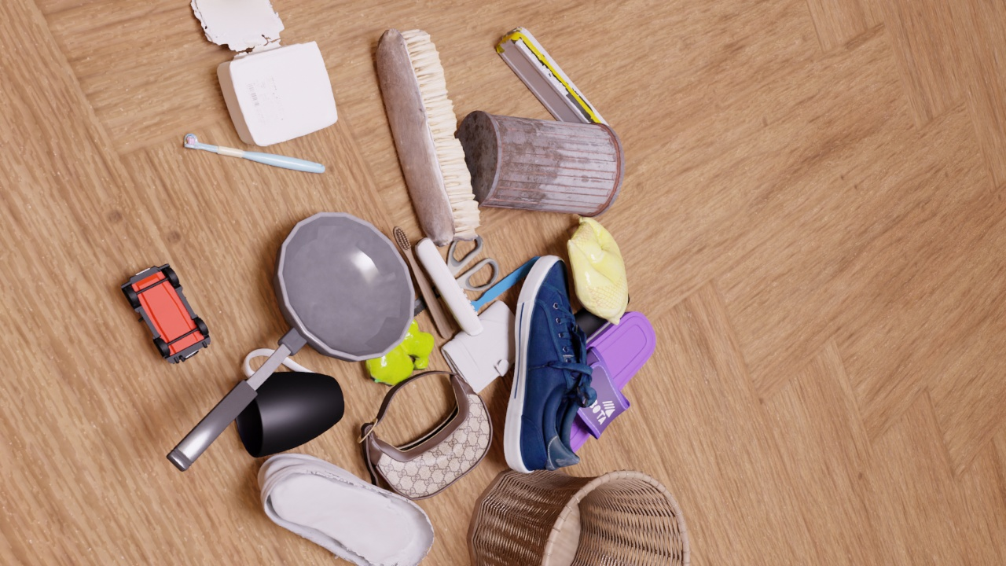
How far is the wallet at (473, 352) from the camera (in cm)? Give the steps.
Endpoints: (450, 368), (513, 314)
Real size ≈ 11.0 cm
Size in the image = √((513 - 450)² + (368 - 314)²) = 83 px
Focal length ≈ 720 px
Depth = focal length × real size / size in the image = 720 × 11.0 / 83 = 95.4 cm
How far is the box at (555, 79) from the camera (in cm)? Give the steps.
Endpoints: (508, 31), (589, 123)
Real size ≈ 17.3 cm
Size in the image = √((589 - 508)² + (123 - 31)²) = 123 px
Depth = focal length × real size / size in the image = 720 × 17.3 / 123 = 101.3 cm
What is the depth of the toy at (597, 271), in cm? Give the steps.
Endpoints: (588, 217), (607, 321)
Real size ≈ 14.9 cm
Size in the image = √((607 - 588)² + (321 - 217)²) = 106 px
Depth = focal length × real size / size in the image = 720 × 14.9 / 106 = 101.2 cm
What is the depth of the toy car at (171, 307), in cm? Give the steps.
Endpoints: (140, 271), (191, 356)
Real size ≈ 10.2 cm
Size in the image = √((191 - 140)² + (356 - 271)²) = 99 px
Depth = focal length × real size / size in the image = 720 × 10.2 / 99 = 74.2 cm
